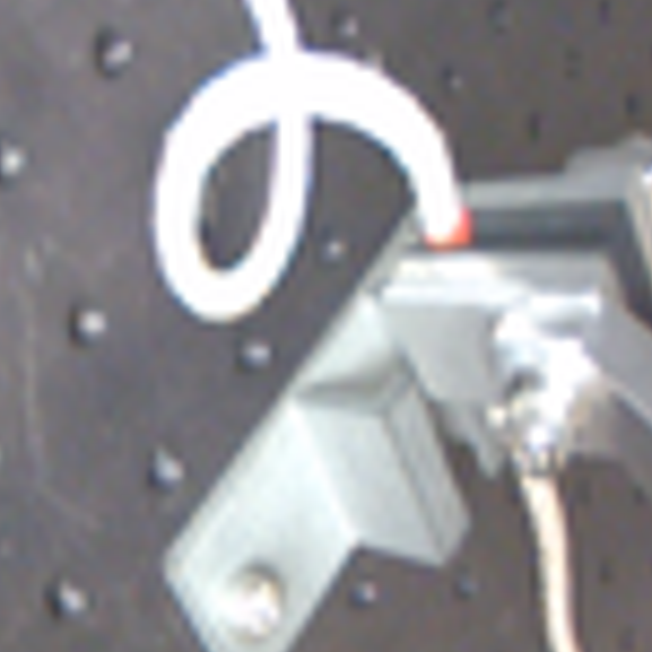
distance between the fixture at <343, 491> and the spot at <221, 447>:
0.028 m
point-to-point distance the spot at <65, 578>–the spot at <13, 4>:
0.076 m
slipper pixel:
Slipper not found
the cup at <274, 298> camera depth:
Can't see any cup
